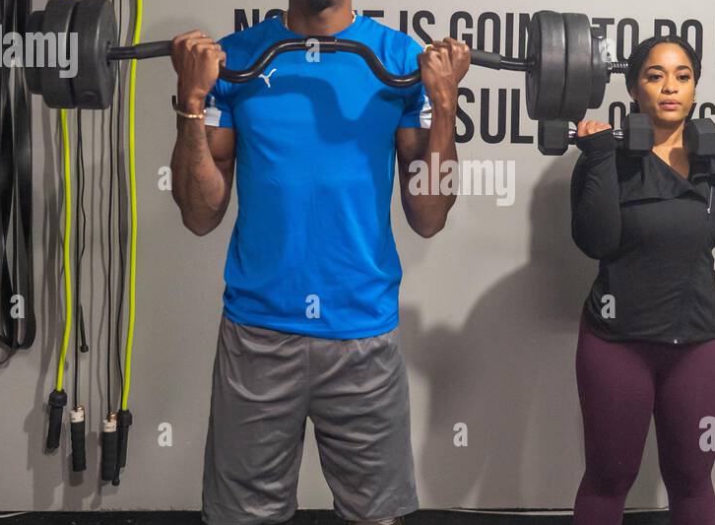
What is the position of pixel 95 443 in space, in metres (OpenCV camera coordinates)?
(-0.81, 0.56, 3.45)

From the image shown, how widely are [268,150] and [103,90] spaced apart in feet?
1.35

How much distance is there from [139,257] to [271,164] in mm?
1089

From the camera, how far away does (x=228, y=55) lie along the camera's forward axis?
252cm

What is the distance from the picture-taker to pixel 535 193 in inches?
130

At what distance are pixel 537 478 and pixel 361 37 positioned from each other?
1.62 meters

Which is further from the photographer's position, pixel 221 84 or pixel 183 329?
pixel 183 329

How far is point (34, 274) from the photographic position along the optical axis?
3.40m

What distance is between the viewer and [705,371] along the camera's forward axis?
279 centimetres

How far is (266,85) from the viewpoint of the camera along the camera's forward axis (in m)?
2.43

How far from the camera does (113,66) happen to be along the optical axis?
2558 mm

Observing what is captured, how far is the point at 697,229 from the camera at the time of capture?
2.78 metres

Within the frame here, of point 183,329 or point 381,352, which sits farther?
point 183,329

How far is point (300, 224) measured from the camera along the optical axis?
241 cm

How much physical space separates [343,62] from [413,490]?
1011 millimetres

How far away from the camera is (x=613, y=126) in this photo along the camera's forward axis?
3085 millimetres

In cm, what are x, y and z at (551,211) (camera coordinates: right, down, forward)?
(61, -16, 331)

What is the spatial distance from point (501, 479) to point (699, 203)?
3.71 feet

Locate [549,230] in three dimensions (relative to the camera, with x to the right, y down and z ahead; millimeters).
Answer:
(603, -99, 3313)

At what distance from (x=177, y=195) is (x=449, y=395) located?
1268 mm
